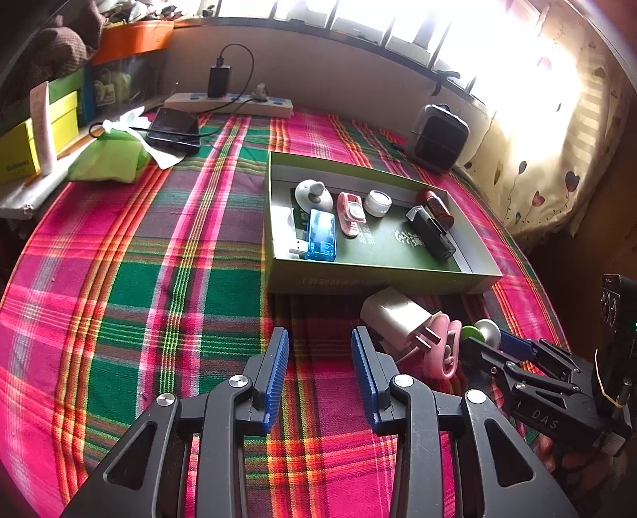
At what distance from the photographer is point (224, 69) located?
0.313 m

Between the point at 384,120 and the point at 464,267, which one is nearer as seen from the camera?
the point at 464,267

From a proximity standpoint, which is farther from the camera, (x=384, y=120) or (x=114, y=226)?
(x=384, y=120)

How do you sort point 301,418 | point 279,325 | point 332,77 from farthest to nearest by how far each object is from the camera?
point 332,77 → point 279,325 → point 301,418

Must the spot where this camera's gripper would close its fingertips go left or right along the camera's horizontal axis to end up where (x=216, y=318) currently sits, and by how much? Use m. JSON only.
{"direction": "left", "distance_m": 0.064}

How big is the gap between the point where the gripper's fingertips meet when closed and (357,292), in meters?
0.058

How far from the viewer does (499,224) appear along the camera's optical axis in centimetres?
40.6

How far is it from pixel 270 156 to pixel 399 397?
22.0 centimetres

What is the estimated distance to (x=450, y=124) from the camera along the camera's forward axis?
0.363 meters

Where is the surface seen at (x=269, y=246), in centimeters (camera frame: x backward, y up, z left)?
(-15.4, 1.6, 3.1)

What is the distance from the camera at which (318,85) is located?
46.9 cm

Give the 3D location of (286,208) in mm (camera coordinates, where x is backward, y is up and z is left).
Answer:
(-223, 58, 30)

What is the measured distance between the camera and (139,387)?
101 mm

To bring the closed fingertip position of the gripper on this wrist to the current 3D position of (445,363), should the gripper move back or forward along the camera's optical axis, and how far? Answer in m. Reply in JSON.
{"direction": "forward", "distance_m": 0.019}

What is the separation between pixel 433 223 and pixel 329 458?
23.9 cm

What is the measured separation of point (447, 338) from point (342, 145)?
0.347 meters

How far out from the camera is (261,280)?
17.1 cm

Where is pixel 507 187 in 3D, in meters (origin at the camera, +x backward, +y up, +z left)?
(-0.512, 0.235, -0.535)

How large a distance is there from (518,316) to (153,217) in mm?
424

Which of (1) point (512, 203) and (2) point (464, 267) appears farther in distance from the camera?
(1) point (512, 203)

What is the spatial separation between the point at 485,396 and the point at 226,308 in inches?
5.82

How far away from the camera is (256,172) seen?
0.833 ft

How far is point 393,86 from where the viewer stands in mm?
468

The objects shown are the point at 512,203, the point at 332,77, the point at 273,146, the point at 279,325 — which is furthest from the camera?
the point at 512,203

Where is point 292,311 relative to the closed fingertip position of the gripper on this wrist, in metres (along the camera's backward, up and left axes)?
(-0.032, 0.008, 0.017)

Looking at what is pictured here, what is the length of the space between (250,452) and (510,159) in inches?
31.71

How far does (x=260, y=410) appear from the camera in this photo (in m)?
0.070
